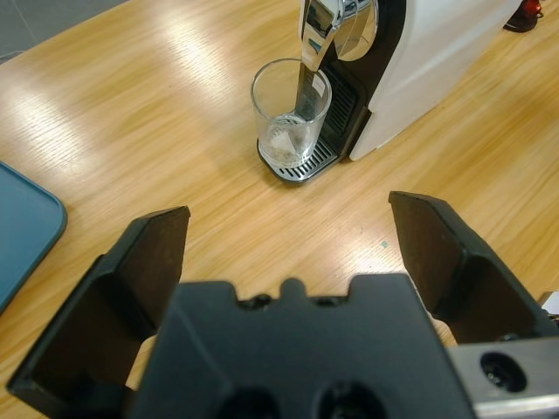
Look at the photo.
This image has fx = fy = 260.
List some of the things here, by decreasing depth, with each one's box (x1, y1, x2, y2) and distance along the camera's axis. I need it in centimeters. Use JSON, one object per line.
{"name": "red and black object", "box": [504, 0, 543, 32], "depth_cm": 42.0}
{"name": "clear glass cup", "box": [251, 58, 332, 168], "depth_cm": 30.5}
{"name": "blue tray", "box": [0, 161, 66, 313], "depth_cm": 28.9}
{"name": "white coffee machine", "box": [262, 0, 520, 182], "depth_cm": 18.8}

